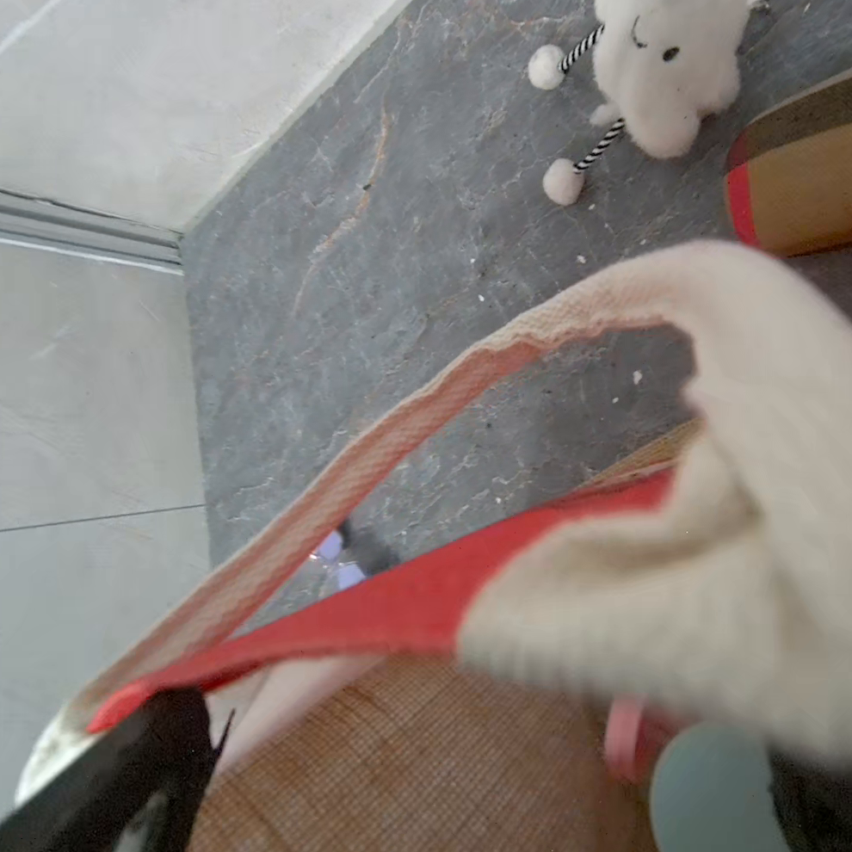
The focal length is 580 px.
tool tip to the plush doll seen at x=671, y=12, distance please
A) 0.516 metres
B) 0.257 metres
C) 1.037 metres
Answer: B)
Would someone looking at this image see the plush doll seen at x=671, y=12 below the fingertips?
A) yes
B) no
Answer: B)
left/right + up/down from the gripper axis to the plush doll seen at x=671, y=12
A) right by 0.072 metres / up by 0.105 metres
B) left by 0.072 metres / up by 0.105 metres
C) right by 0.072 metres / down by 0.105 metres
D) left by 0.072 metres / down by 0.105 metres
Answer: A)
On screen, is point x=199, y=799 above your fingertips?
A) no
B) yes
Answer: A)
